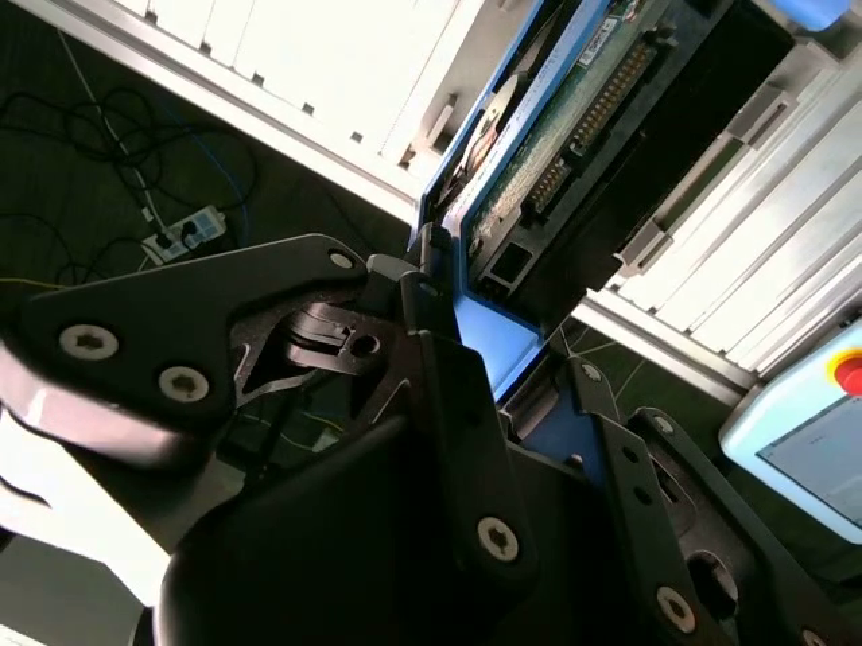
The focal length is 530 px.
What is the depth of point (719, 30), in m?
0.101
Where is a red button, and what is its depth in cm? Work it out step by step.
Location: (849, 373)
Opposite edges: (847, 358), (847, 393)
Apparent size = 393 - 358 = 35 px
Actual size ≈ 2.7 cm
Depth = focal length × actual size / apparent size = 530 × 2.7 / 35 = 40.9 cm
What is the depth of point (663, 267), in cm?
42.4
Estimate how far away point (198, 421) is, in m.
0.066
